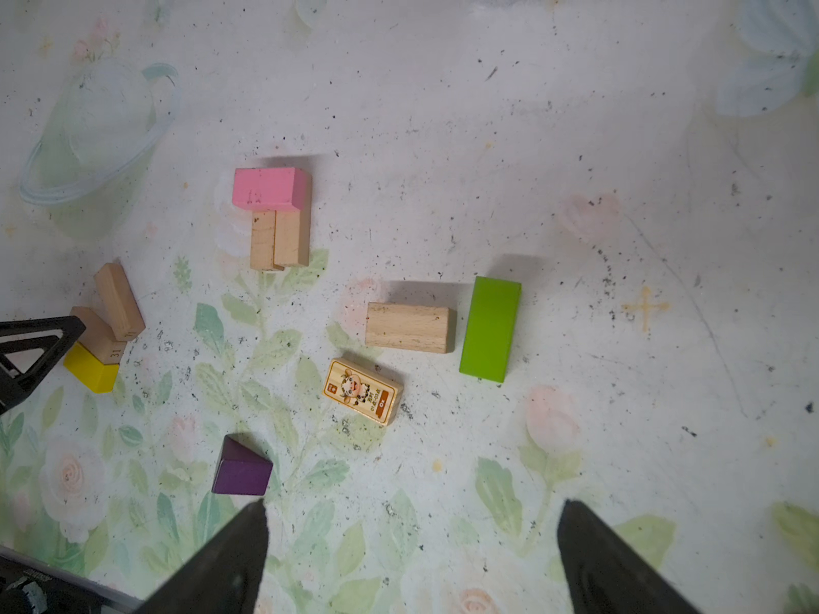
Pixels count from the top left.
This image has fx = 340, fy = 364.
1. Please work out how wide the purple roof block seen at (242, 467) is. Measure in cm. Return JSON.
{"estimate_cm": 4.3}
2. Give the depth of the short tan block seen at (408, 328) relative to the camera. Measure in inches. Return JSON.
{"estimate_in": 9.3}
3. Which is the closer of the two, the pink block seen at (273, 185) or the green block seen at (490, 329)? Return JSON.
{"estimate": "green block"}
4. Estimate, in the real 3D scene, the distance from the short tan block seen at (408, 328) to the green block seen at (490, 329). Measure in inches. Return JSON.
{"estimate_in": 2.2}
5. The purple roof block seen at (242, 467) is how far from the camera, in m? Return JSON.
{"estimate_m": 0.289}
